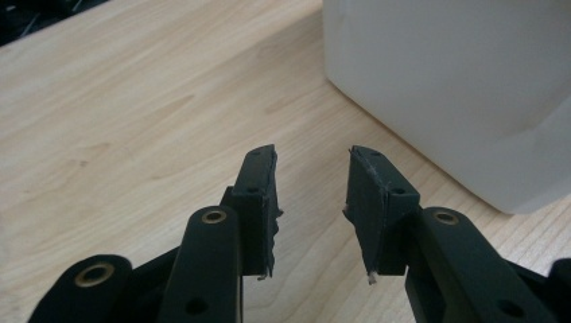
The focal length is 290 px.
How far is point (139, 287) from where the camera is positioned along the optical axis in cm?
6.1

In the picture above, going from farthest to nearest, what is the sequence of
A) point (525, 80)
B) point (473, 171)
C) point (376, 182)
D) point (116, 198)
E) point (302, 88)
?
point (302, 88)
point (116, 198)
point (473, 171)
point (525, 80)
point (376, 182)

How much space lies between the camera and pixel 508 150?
12.8cm

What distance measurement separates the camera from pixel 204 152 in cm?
20.3

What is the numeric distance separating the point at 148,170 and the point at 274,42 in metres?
0.150

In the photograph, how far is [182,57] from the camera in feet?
0.851

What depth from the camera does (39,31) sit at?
30.6cm

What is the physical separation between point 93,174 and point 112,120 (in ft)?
0.158

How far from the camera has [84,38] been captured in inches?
11.43

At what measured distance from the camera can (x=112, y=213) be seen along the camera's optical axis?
18.6 cm

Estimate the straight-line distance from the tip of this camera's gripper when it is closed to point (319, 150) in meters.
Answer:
0.085

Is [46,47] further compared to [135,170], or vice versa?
[46,47]

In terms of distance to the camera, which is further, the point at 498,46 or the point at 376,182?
the point at 498,46

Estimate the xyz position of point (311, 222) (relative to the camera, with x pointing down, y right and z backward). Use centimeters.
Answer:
(3.5, 1.5, -17.0)

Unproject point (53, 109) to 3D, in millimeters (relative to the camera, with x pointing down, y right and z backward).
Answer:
(-43, -193, -241)

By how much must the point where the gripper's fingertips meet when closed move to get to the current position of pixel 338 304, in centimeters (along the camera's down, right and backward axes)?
(7.0, 1.7, -3.5)

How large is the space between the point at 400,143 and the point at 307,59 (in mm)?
104

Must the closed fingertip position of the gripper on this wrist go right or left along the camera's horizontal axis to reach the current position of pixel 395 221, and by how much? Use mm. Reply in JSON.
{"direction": "right", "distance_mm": 19}

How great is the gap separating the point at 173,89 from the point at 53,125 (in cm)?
9.9

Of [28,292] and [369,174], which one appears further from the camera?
[28,292]

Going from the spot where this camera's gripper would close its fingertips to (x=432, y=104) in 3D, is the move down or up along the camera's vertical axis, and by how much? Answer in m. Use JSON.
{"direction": "up", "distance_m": 0.031}

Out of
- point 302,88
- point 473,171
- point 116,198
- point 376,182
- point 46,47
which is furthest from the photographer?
point 46,47

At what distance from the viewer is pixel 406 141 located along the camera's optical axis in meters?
0.191

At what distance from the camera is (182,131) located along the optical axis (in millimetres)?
215

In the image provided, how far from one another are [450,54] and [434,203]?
0.084 m

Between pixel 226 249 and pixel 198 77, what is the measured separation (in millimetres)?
213

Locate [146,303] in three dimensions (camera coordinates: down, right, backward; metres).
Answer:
(0.030, -0.029, -0.061)
